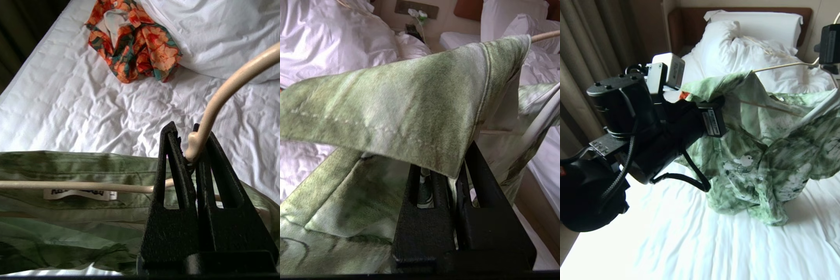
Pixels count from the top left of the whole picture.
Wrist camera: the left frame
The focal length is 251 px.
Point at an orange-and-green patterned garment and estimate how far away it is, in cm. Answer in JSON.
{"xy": [133, 43], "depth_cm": 83.4}
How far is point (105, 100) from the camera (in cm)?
86.0
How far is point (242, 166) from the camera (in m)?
0.747
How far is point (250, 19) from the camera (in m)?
0.748
